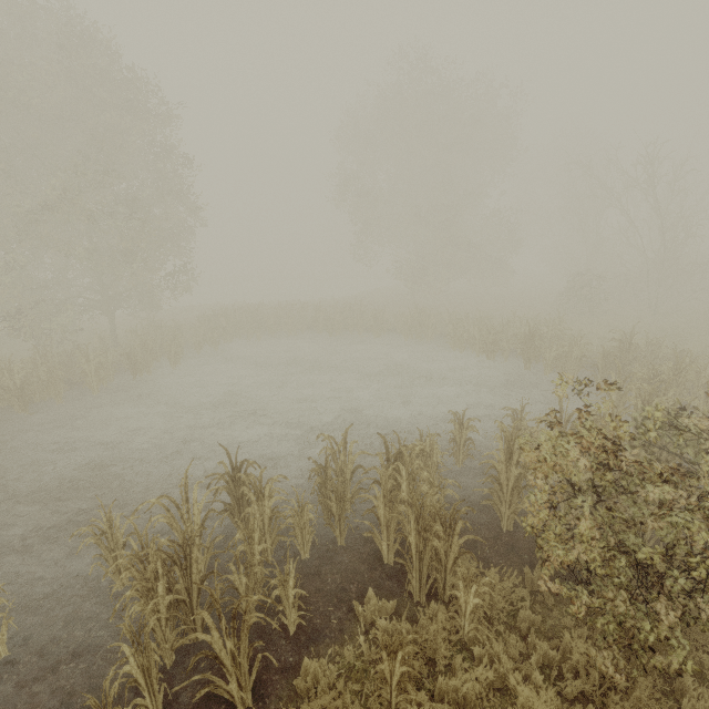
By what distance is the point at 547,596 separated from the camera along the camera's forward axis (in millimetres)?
5121

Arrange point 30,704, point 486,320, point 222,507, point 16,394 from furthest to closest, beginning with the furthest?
point 486,320 > point 16,394 > point 222,507 > point 30,704

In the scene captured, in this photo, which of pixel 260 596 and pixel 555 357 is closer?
pixel 260 596

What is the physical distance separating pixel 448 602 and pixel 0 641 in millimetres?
6137

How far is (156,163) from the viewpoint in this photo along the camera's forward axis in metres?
17.9

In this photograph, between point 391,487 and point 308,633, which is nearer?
point 308,633

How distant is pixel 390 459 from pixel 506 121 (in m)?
31.8

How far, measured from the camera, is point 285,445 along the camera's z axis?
9.84 metres

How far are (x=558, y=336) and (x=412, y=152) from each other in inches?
752

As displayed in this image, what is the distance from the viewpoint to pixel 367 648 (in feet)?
15.3

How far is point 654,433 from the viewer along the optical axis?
12.6 feet

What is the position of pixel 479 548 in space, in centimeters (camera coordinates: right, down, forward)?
(217, 338, 616)

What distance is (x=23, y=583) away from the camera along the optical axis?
232 inches

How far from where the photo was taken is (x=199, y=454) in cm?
955

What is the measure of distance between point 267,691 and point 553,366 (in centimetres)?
1352

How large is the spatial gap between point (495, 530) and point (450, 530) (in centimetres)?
225

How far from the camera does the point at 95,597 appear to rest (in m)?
5.58

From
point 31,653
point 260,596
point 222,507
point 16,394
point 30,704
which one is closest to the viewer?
point 260,596

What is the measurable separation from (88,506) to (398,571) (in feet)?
22.2

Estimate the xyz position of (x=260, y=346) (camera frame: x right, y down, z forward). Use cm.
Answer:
(-542, -48, 2052)

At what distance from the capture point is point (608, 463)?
13.3ft

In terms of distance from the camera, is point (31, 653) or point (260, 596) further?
point (31, 653)
